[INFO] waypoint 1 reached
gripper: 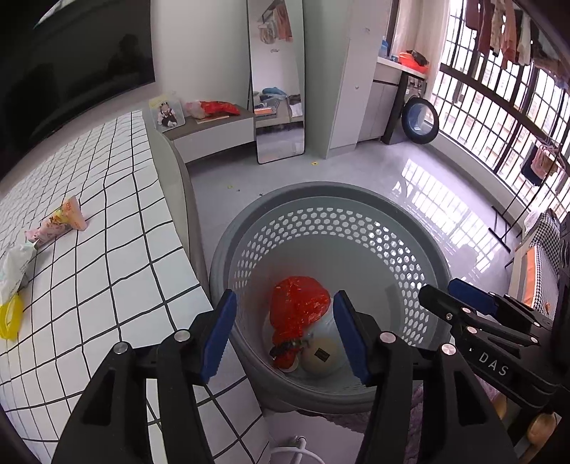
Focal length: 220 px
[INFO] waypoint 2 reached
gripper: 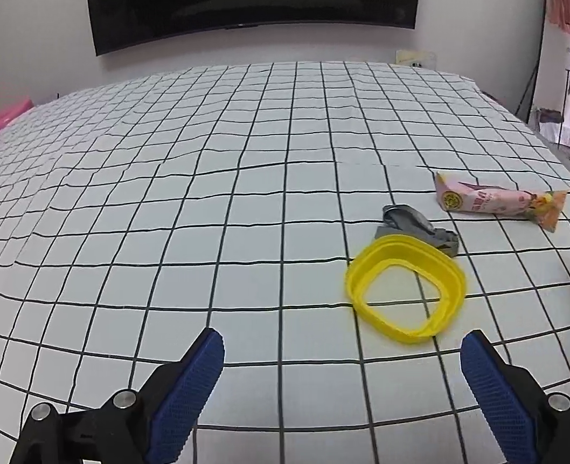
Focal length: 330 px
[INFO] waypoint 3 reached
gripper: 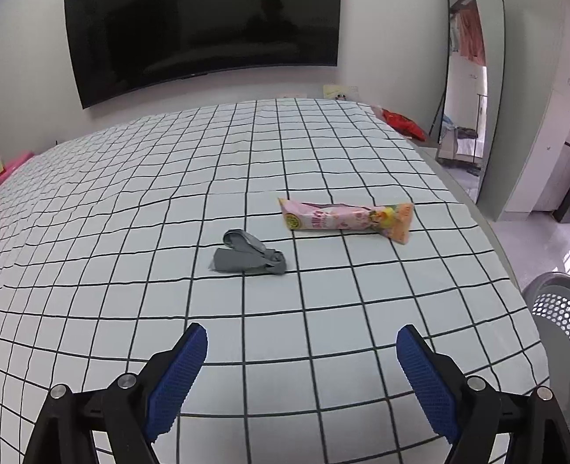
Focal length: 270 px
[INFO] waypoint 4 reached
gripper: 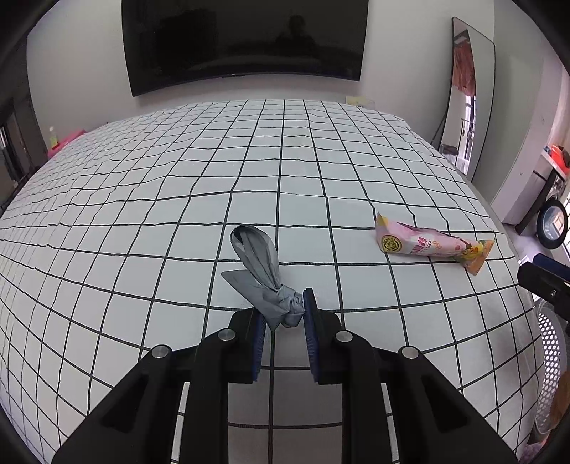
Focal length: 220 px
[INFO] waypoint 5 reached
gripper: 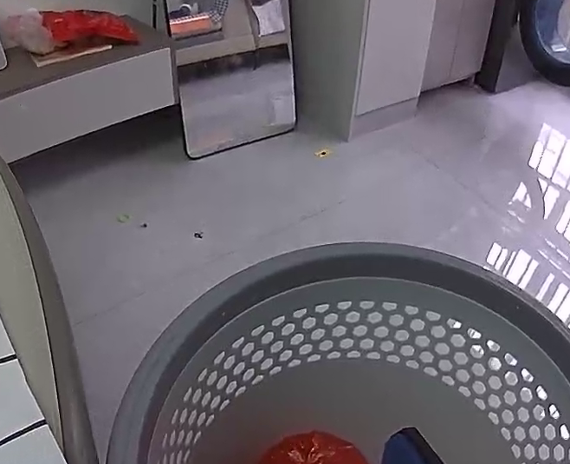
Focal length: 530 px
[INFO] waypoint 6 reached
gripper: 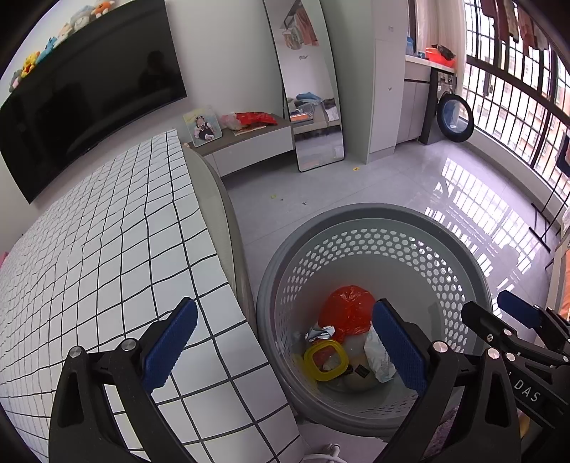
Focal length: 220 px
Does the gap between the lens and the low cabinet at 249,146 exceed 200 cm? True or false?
False

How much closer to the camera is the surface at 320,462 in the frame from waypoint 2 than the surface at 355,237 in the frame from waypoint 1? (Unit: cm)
19.4 cm

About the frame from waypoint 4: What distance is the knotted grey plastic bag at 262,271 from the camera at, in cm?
~11.7 cm

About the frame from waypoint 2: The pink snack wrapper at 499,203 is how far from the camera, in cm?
~23.4 cm

